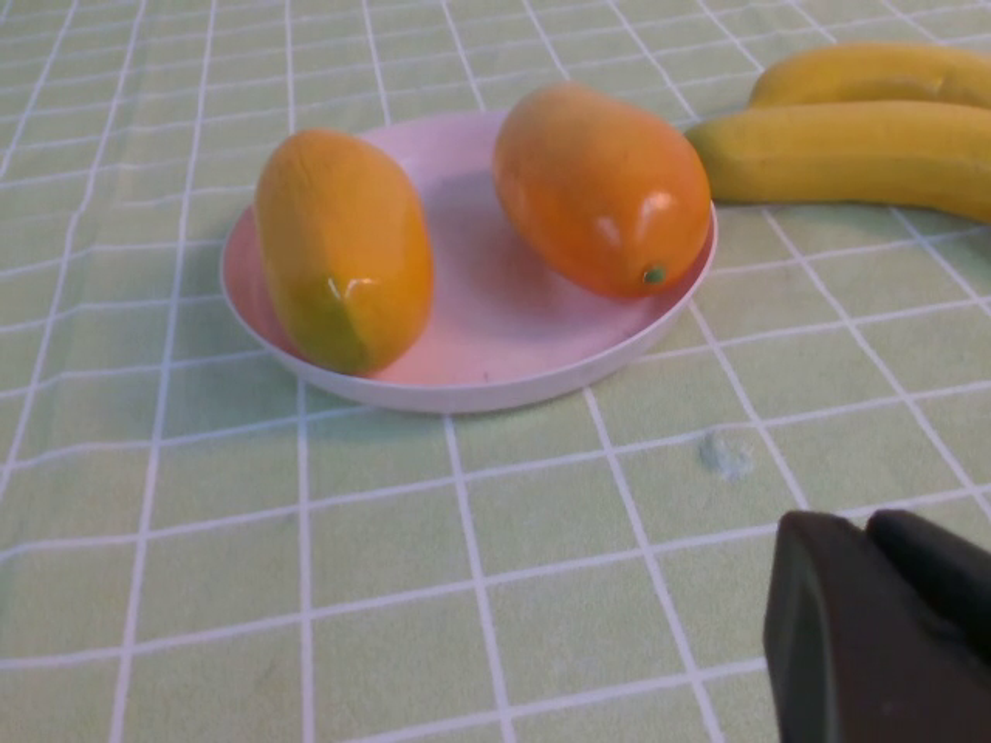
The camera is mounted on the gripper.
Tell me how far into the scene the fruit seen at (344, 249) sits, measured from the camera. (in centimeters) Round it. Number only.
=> 29
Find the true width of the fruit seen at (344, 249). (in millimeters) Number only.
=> 56
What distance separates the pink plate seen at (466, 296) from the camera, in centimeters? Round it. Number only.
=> 37
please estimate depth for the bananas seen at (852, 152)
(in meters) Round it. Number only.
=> 0.38
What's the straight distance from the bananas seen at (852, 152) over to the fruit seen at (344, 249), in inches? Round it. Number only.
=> 8
